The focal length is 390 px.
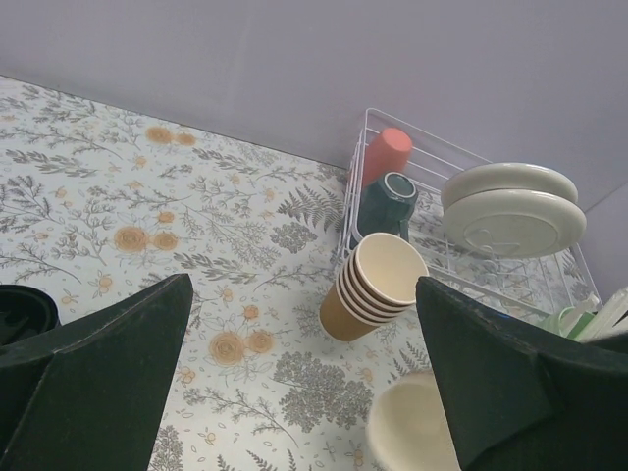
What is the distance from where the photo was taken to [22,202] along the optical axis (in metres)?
0.454

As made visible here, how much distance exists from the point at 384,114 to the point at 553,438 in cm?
64.2

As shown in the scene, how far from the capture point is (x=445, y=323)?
12.0cm

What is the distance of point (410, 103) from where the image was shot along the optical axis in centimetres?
64.5

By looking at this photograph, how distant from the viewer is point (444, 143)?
0.689 meters

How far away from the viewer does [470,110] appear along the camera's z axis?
0.660m

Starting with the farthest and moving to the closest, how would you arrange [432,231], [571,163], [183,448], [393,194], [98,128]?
1. [571,163]
2. [432,231]
3. [98,128]
4. [393,194]
5. [183,448]

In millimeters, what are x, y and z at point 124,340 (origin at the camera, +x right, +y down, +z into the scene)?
(-46, 26, 97)

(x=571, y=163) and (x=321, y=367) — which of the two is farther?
(x=571, y=163)

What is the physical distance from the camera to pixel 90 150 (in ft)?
1.754

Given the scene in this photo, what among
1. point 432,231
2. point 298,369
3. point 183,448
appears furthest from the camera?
point 432,231

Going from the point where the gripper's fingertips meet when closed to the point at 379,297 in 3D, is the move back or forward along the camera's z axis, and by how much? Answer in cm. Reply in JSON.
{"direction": "forward", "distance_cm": 23.4}

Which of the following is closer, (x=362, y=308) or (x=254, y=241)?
(x=362, y=308)

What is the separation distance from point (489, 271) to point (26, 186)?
0.724 m

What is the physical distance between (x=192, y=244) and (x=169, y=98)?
271 millimetres

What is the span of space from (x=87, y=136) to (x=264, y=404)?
44.3cm

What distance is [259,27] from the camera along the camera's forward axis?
0.542 metres

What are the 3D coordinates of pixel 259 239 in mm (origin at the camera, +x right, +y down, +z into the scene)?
(-67, 1, 549)

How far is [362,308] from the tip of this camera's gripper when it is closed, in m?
0.271

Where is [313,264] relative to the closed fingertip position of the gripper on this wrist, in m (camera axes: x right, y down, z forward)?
(0.012, 0.019, 0.409)

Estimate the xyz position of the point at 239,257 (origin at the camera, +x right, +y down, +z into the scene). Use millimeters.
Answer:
(-89, 25, 520)

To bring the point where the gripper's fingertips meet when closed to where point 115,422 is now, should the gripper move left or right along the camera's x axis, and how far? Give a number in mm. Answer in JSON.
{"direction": "left", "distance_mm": 45}

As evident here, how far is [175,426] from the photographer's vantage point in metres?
0.376

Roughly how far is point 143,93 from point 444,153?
527mm

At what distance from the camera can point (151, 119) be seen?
2.017 ft

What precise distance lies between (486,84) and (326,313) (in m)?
0.463

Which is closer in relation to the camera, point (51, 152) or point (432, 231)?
point (51, 152)
